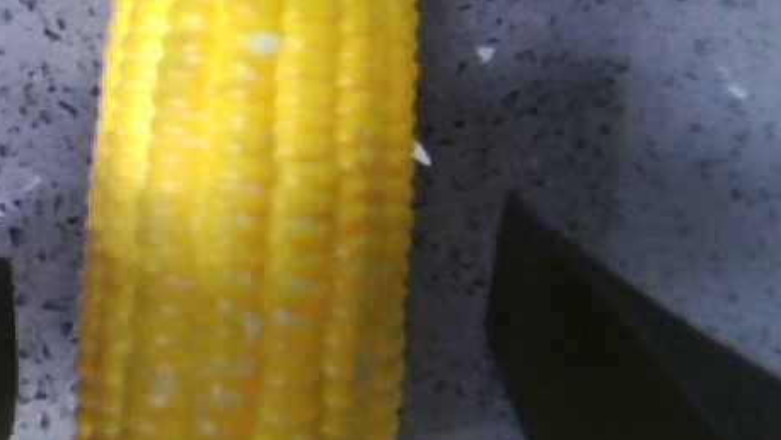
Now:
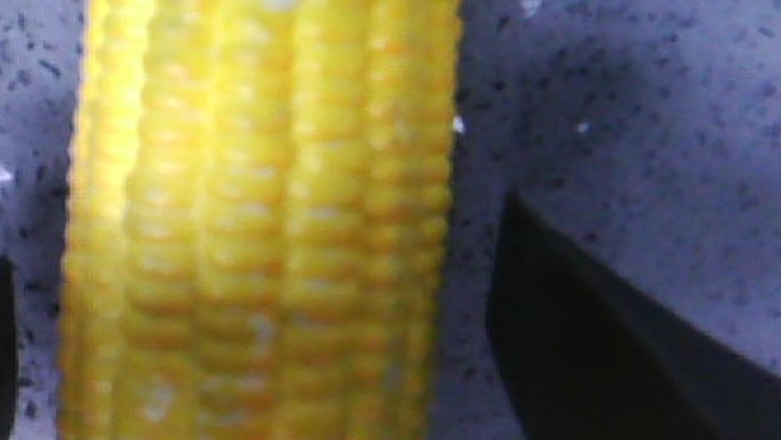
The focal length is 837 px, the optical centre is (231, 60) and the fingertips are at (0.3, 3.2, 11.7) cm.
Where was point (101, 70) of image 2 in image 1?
[117, 105]
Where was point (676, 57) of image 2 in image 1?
[613, 97]
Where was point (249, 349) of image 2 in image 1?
[239, 341]
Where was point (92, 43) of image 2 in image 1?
[109, 83]
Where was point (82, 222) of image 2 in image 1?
[98, 236]
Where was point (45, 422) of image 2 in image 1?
[58, 430]
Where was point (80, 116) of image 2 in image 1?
[98, 146]
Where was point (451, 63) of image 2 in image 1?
[408, 100]
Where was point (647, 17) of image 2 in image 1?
[587, 63]
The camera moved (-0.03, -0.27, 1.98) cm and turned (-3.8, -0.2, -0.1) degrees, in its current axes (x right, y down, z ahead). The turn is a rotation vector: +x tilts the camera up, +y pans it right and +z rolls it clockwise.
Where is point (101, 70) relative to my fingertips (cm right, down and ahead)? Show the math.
In image 1: (117, 105)
Lens distortion: small
Corrected for the turn = (117, 105) rotated by (3.8, 0.2, 0.1) degrees = (120, 49)
Shift in y = 49 − 70 = -21 px
Pixels from centre = 49 − 60 = -11 px
Depth = (focal length × move down − pixels from centre × move ahead) ÷ shift = (837 × (-0.27) − (-11) × 1.98) ÷ (-21) = (-225.99 − (-21.78)) ÷ (-21) = -204.21 ÷ (-21) = 9.7 cm
Right of the camera = (x − centre x) × depth ÷ focal length = (101 − 231) × 9.7 ÷ 837 = -1.5 cm
Down from the camera = (y − centre y) × depth ÷ focal length = (70 − 60) × 9.7 ÷ 837 = 0.1 cm
Offset = (right, down, depth) − fingertips = (-1.5, 0.1, 9.7) − (0.3, 3.2, 11.7) = (-1.8, -3.1, -2.0) cm
Would closing now pinch that exact spot? no
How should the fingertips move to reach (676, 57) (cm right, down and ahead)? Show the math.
In image 1: (613, 97)
Lens distortion: small
Corrected for the turn = (613, 97) rotated by (3.8, 0.2, 0.1) degrees = (616, 42)
Shift in x = 616 − 676 = -60 px
Pixels from centre = 616 − 231 = 385 px
Depth = (focal length × move right − pixels from centre × move ahead) ÷ shift = (837 × (-0.03) − 385 × 1.98) ÷ (-60) = (-25.11 − 762.3) ÷ (-60) = -787.41 ÷ (-60) = 13.1 cm
Right of the camera = (x − centre x) × depth ÷ focal length = (676 − 231) × 13.1 ÷ 837 = 7.0 cm
Down from the camera = (y − centre y) × depth ÷ focal length = (57 − 60) × 13.1 ÷ 837 = 0.0 cm
Offset = (right, down, depth) − fingertips = (7.0, 0.0, 13.1) − (0.3, 3.2, 11.7) = (6.7, -3.2, 1.4) cm
Would closing now pinch that exact spot? no
